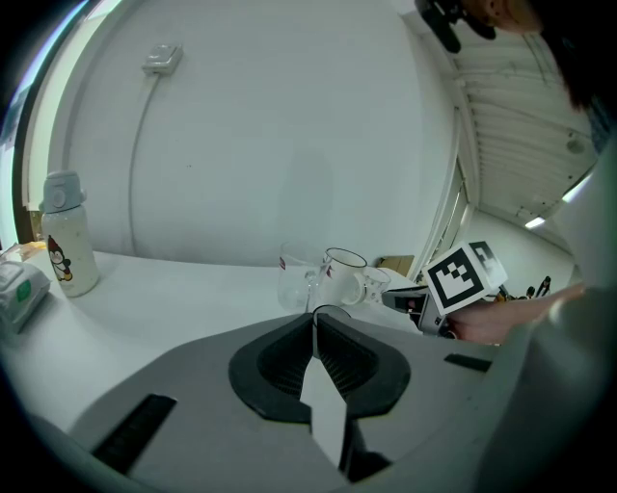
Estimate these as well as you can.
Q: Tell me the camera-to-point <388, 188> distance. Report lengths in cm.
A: 64
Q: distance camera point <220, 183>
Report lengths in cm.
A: 33
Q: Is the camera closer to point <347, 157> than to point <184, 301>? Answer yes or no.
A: no
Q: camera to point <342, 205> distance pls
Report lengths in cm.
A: 54
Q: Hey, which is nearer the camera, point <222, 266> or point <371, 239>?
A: point <222, 266>
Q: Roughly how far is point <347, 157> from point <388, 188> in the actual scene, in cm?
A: 31
